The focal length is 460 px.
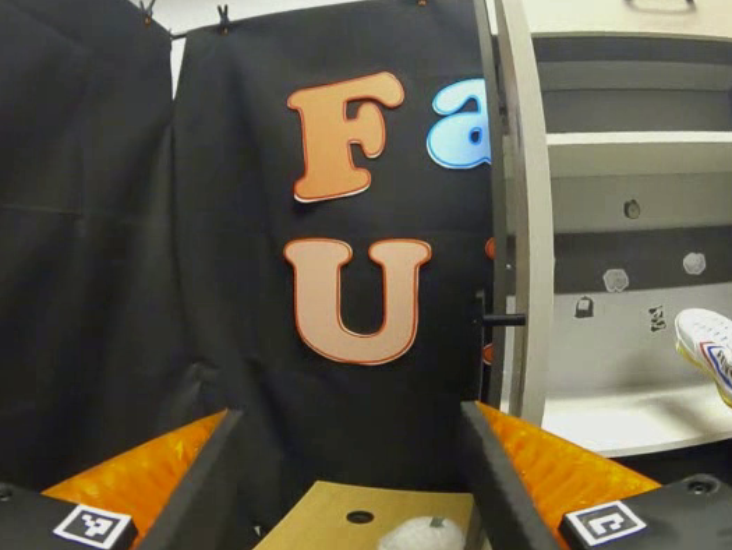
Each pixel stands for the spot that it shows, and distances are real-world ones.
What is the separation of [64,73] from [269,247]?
64.4cm

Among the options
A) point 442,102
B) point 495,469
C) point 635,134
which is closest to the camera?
point 495,469

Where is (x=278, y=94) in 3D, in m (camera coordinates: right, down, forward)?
(-0.213, -0.490, 0.978)

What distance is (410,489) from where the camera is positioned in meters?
1.103

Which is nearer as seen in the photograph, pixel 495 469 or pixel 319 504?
pixel 495 469

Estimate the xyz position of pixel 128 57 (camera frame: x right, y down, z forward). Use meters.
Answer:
(-0.570, -0.567, 0.834)

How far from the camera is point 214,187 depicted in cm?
101.8

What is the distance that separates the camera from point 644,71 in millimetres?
524

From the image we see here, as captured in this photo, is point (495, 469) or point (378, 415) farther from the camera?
point (378, 415)

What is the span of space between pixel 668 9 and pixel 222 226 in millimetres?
1033

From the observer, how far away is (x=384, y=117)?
936 millimetres

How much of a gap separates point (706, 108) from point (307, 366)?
1.056m

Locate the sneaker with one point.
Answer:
[722,355]

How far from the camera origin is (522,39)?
0.274 m

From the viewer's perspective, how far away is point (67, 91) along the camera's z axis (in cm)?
65.6

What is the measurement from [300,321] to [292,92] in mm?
621

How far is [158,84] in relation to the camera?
96.3cm

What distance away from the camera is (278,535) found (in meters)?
0.794
